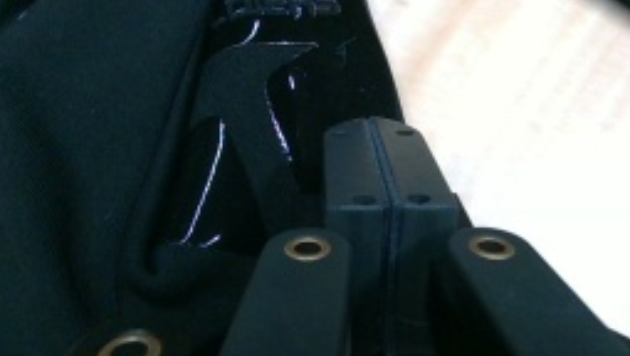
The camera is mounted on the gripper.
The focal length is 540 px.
[INFO] the point at (292,38) ↔ the black glove at (117,164) distance (cm): 4.5
[INFO] the point at (399,201) ↔ the point at (357,124) distance (cm): 3.2
[INFO] the point at (470,161) ↔ the point at (191,174) distance (cm): 6.3
